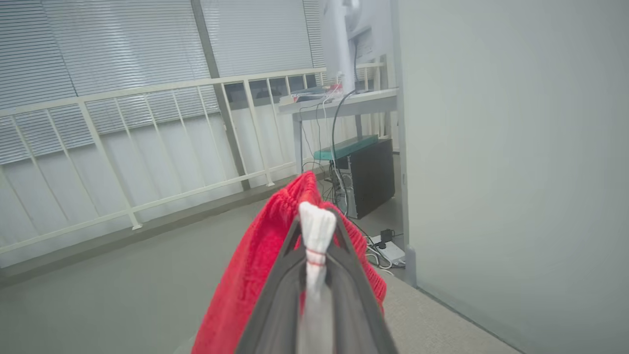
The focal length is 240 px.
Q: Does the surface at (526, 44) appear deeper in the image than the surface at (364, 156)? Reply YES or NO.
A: NO.
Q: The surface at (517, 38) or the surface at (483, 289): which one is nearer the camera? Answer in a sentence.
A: Weighing the surface at (517, 38) against the surface at (483, 289) for camera distance, the nearer is the surface at (517, 38).
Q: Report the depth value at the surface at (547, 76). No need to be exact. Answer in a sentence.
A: From where the picture was taken, the surface at (547, 76) is about 40 centimeters away.
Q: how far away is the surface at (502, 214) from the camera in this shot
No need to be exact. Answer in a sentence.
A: The depth of the surface at (502, 214) is 53 centimeters.
